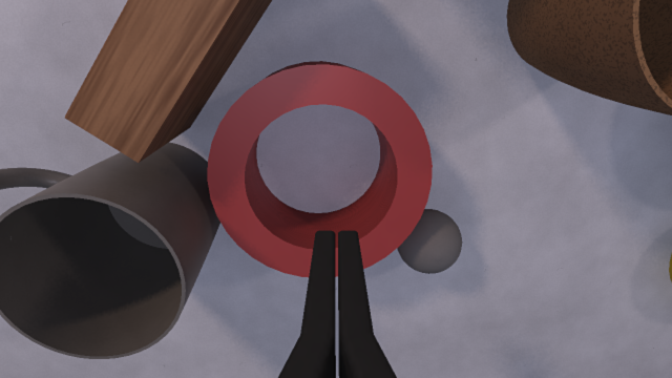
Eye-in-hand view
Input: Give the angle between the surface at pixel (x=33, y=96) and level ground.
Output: ~0°
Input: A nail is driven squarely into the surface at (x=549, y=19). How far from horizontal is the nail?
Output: ~6°
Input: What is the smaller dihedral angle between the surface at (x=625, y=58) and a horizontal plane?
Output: ~89°
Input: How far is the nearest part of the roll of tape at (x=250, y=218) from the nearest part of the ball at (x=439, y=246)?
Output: ~8 mm
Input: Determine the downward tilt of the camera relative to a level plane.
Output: ~69°
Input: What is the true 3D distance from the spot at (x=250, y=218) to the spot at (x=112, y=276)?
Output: ~86 mm
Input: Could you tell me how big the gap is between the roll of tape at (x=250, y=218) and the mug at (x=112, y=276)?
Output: ~5 mm
